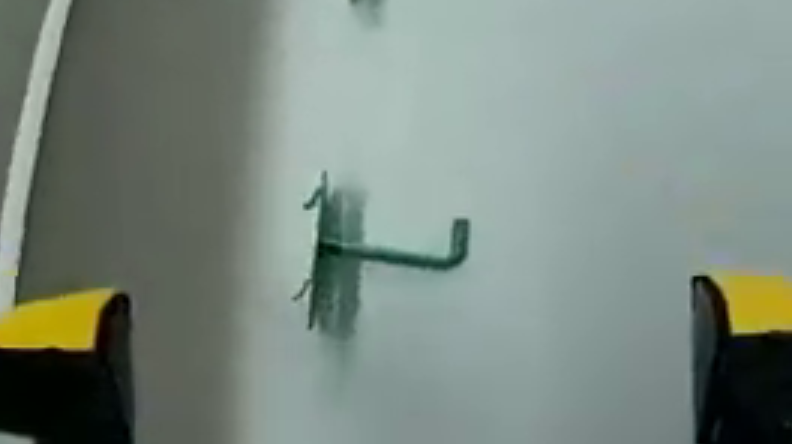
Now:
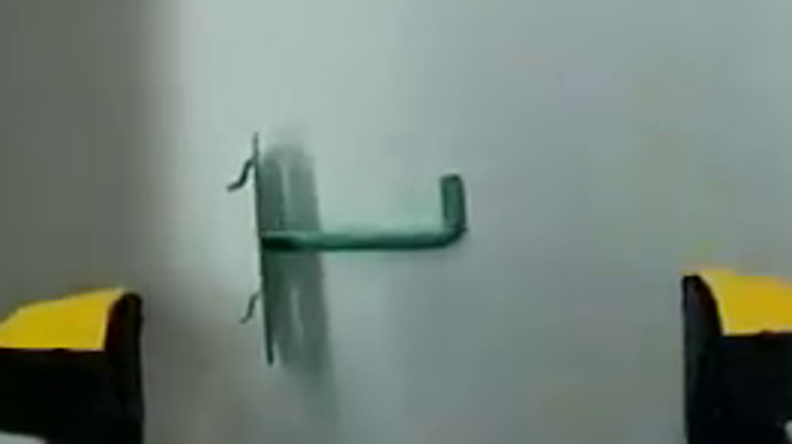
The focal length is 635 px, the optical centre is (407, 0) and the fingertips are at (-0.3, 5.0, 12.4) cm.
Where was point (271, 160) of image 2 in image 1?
[336, 196]
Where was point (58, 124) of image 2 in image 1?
[179, 152]
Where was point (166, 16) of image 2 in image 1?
[273, 82]
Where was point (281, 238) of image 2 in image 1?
[333, 244]
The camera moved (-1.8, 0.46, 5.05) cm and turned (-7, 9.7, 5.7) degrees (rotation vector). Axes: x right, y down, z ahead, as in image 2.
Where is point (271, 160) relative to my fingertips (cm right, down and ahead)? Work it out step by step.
In image 1: (336, 196)
Lens distortion: too large to triangulate
Estimated depth ≈ 12.9 cm
Right of the camera ≈ -2.9 cm
Down from the camera ≈ 3.4 cm
Offset = (right, down, depth) - fingertips = (-2.9, 3.4, 12.9) - (-0.3, 5.0, 12.4) = (-2.6, -1.6, 0.5) cm
Is that point where the fingertips would close? maybe
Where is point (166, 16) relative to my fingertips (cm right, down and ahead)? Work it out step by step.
In image 1: (273, 82)
Lens distortion: too large to triangulate
Estimated depth ≈ 14.1 cm
Right of the camera ≈ -5.6 cm
Down from the camera ≈ 0.4 cm
Offset = (right, down, depth) - fingertips = (-5.6, 0.4, 14.1) - (-0.3, 5.0, 12.4) = (-5.3, -4.6, 1.7) cm
Is that point where the fingertips would close? no
